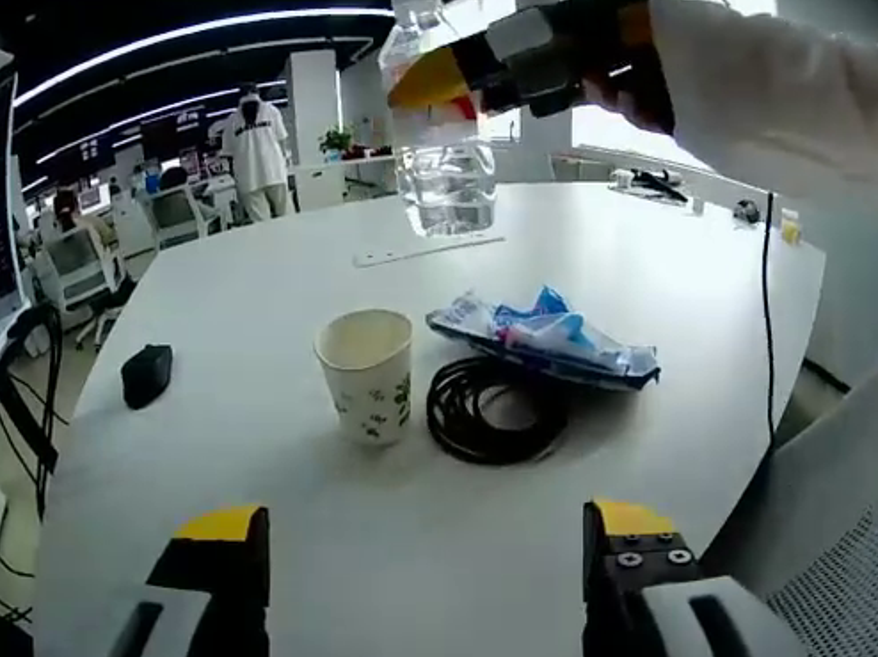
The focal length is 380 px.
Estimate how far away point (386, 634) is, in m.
0.150
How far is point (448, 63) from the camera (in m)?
0.146
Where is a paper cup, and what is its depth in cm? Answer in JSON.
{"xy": [367, 372], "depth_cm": 22.1}
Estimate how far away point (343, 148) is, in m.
3.371
